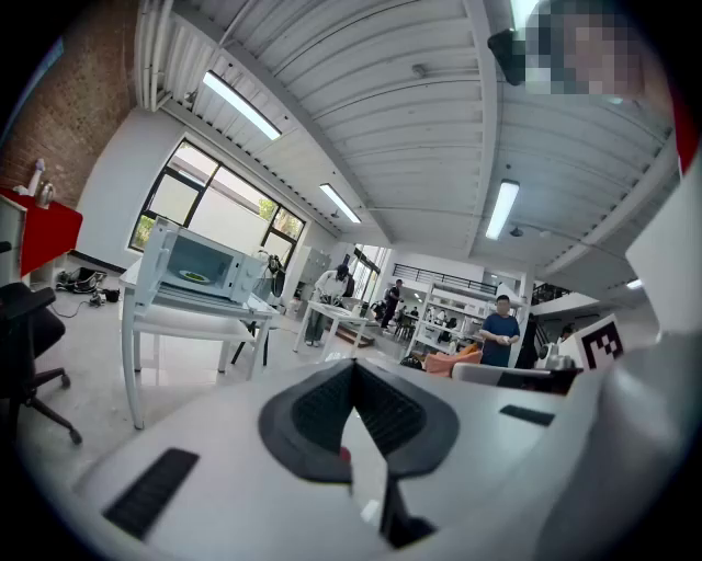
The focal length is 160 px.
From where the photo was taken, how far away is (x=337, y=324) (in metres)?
1.834

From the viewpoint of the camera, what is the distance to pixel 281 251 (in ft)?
12.949

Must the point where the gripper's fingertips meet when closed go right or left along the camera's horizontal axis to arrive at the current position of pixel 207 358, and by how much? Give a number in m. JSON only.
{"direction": "left", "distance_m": 1.324}

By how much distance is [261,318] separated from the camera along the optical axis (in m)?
0.796

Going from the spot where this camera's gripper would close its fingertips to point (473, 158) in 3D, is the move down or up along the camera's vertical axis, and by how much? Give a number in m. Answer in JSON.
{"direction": "up", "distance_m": 1.347}

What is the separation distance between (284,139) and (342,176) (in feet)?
3.590

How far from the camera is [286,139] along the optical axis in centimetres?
196.1

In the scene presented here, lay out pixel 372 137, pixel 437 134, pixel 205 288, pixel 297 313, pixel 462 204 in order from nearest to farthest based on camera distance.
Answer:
pixel 205 288, pixel 437 134, pixel 372 137, pixel 462 204, pixel 297 313

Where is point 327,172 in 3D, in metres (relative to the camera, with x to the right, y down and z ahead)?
(-0.415, -1.776, 2.541)

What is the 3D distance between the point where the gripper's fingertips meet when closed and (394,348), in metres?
3.675

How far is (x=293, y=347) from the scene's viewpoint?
6.683ft

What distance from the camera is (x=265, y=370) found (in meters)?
1.360

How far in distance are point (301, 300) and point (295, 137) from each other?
3317mm

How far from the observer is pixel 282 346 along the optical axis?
80.17 inches

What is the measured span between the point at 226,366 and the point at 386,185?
9.944ft

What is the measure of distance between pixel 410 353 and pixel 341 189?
11.465ft

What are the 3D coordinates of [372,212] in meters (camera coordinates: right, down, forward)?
(0.393, -1.232, 3.026)

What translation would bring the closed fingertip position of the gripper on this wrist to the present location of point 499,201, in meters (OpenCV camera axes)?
(1.607, -0.879, 1.248)

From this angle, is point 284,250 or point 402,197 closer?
point 402,197

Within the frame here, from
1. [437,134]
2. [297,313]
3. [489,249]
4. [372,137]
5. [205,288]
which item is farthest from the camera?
[297,313]

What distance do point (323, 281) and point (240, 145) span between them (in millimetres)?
2937

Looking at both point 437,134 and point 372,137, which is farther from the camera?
point 372,137

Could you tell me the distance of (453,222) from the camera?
2.601m

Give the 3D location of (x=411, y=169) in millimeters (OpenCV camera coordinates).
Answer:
(788, -1409, 1882)

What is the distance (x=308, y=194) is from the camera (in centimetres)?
347.1

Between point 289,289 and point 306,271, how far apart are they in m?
0.614

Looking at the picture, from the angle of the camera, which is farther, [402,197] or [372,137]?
[402,197]
